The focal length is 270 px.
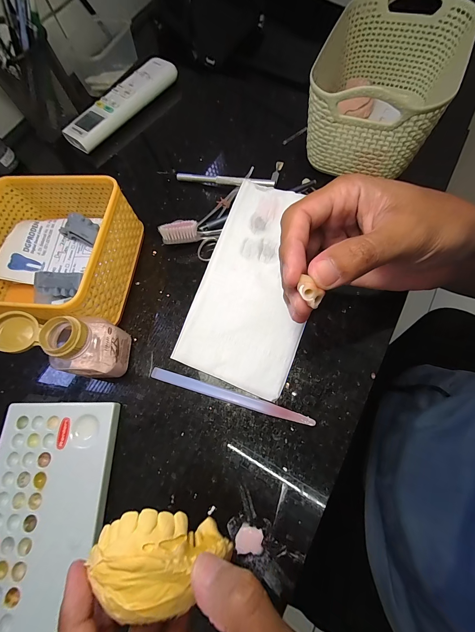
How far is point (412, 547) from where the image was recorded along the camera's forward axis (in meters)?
0.28

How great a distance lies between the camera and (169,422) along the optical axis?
0.22m

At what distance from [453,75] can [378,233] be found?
0.997 feet

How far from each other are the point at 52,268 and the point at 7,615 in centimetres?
26.6

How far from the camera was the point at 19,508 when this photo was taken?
201 mm

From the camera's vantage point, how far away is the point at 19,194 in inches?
10.80

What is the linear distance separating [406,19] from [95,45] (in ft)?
1.63

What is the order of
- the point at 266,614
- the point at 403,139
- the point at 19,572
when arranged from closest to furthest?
the point at 266,614 < the point at 19,572 < the point at 403,139

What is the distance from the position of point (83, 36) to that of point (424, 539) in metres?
0.86

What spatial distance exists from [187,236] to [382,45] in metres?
0.31

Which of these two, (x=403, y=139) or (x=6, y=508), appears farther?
(x=403, y=139)

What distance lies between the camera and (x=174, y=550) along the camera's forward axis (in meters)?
0.13

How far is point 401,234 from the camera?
0.14m

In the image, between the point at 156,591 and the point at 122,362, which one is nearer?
the point at 156,591

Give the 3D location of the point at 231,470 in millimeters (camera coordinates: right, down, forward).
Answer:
(-4, 118, 206)

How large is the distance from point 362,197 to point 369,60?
288mm

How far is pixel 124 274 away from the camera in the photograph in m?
0.26

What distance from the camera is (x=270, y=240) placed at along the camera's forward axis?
25.6 cm

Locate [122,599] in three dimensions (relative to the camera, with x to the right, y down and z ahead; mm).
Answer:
(-48, 120, 114)

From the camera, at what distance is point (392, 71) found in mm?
314

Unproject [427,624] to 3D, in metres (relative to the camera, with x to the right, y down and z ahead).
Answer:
(0.207, 0.337, 0.294)

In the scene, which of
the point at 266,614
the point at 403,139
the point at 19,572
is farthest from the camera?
the point at 403,139

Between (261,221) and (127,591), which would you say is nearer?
(127,591)
